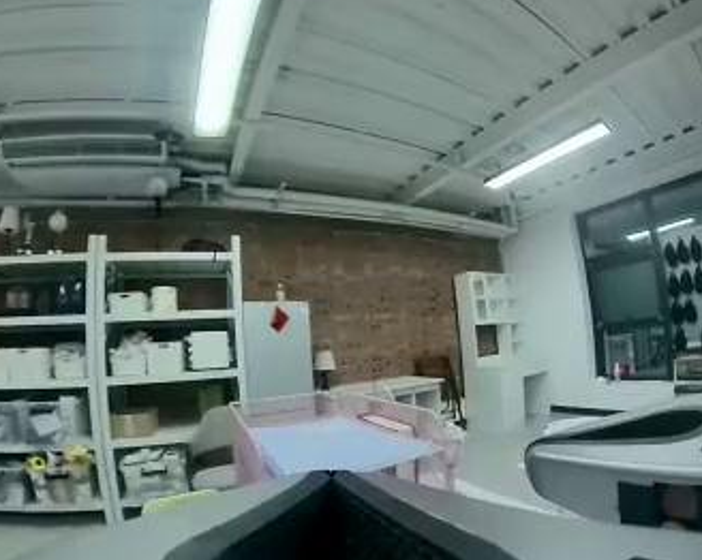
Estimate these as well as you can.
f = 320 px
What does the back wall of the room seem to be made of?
Brown brick
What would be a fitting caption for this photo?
A workshop-like room with storage shelves, a pink bin and bright ceiling lights.
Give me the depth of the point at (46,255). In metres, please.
1.65 m.
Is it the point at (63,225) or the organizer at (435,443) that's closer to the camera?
The organizer at (435,443).
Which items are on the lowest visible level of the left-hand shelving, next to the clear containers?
Yellow flowers
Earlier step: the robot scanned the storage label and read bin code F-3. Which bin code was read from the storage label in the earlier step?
The bin code read from the label was F-3.
